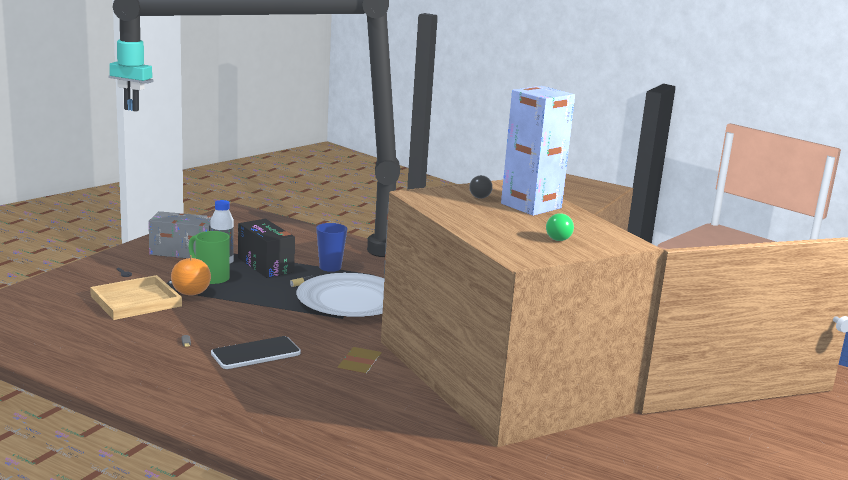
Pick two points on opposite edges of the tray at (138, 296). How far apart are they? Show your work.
Real size ~ 14.3 cm
Edges: (99, 303), (173, 290)
Size in the image = sqrt((173 - 99)**2 + (303 - 290)**2) = 75 px
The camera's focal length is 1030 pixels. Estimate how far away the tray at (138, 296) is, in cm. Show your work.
Distance from the camera = focal length * real size / size in the image = 1030 * 14.3 / 75 = 196.4 cm
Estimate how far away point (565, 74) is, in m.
5.094
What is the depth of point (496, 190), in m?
1.809
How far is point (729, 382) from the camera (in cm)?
170.7
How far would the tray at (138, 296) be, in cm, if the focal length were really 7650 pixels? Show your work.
Distance from the camera = focal length * real size / size in the image = 7650 * 14.3 / 75 = 1458.6 cm
